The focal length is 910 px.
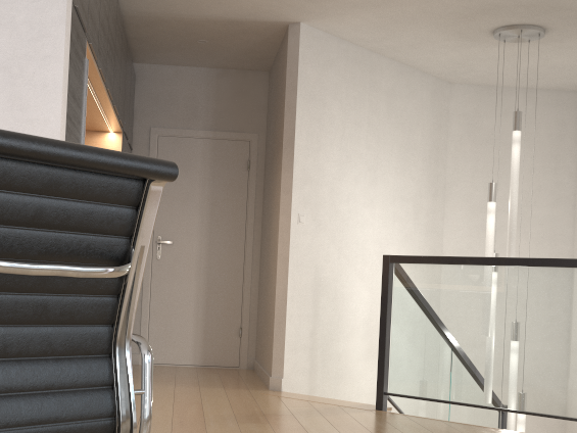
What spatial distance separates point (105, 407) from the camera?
5.47 ft

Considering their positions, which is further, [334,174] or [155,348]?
[155,348]

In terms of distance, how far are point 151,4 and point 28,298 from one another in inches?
205

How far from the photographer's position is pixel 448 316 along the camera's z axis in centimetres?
558

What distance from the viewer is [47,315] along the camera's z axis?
1.57 meters

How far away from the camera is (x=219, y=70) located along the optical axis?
8256 millimetres

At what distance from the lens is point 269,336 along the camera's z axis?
6964mm

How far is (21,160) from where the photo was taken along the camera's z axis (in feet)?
4.74

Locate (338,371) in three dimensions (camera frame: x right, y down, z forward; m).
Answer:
(0.39, 1.22, 7.08)

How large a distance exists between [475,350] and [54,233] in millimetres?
4265

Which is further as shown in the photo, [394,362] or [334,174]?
[334,174]

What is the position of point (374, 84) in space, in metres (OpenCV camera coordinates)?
(0.69, -1.07, 7.50)

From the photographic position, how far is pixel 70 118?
386 cm

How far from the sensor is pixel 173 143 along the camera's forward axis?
8.16m

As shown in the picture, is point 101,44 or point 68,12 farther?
point 101,44

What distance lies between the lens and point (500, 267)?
540 centimetres

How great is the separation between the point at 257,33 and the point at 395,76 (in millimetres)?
1348

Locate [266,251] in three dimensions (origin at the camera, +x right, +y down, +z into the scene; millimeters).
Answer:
(-191, 298, 7629)

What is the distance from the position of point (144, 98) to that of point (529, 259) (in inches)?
163

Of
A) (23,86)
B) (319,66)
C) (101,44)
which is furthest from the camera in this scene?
(319,66)

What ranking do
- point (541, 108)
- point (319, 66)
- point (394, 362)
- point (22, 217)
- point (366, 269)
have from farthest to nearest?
point (541, 108), point (366, 269), point (319, 66), point (394, 362), point (22, 217)

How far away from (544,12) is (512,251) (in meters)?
1.64

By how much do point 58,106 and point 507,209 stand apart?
18.8 feet
